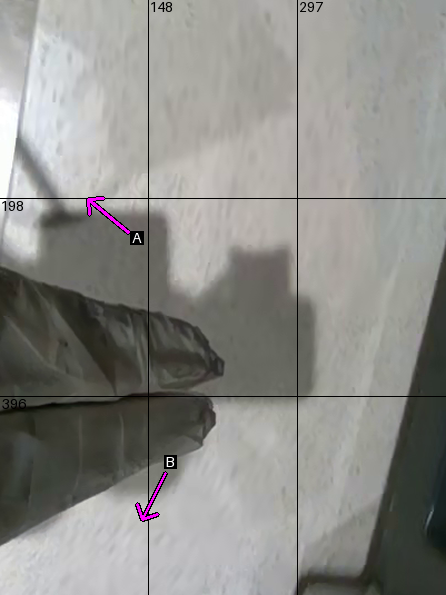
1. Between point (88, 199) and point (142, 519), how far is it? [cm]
15.9
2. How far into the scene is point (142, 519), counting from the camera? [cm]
35.3
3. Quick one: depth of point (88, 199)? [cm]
32.9
